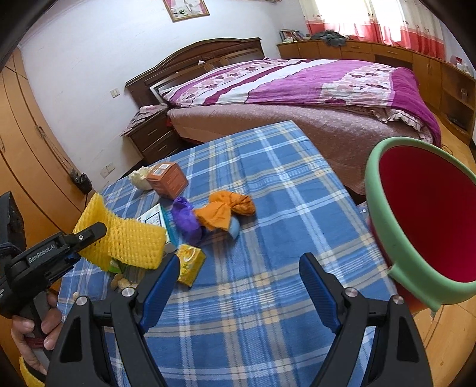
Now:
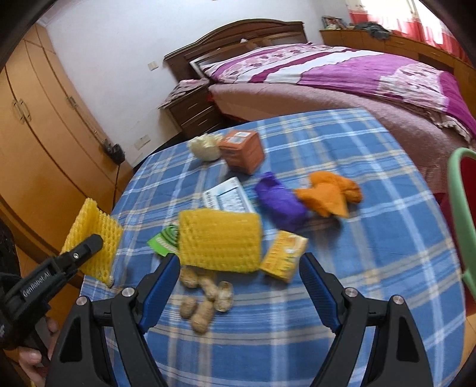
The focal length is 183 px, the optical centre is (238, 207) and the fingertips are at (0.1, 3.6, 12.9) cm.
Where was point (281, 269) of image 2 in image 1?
[180, 274]
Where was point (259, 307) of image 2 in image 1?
[171, 305]
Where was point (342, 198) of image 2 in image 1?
[229, 212]
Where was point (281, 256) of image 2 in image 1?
[181, 264]
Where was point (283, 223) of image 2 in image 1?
[187, 238]
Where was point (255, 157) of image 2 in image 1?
[175, 185]
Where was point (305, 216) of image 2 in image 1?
[202, 231]
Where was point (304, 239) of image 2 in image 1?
[198, 250]
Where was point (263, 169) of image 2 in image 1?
[184, 194]
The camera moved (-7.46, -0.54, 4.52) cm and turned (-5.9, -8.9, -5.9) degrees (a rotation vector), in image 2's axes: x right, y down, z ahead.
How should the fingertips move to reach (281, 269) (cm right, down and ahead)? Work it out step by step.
Match in image 1: (180, 274)
Lens distortion: too large to triangulate
Depth ≈ 14.3 cm
Right of the camera ≈ 3.5 cm
Down from the camera ≈ 5.2 cm
Offset = (right, down, depth) - fingertips = (3.5, 5.2, 14.3) - (0.1, 3.6, 12.9) = (3.4, 1.6, 1.4) cm
Between the fingers? no
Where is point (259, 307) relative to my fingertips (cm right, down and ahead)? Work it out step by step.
Match in image 1: (171, 305)
Lens distortion: too large to triangulate
Depth ≈ 14.3 cm
Right of the camera ≈ 1.9 cm
Down from the camera ≈ 8.8 cm
Offset = (right, down, depth) - fingertips = (1.9, 8.8, 14.3) - (0.1, 3.6, 12.9) = (1.8, 5.2, 1.4) cm
Between the fingers? no
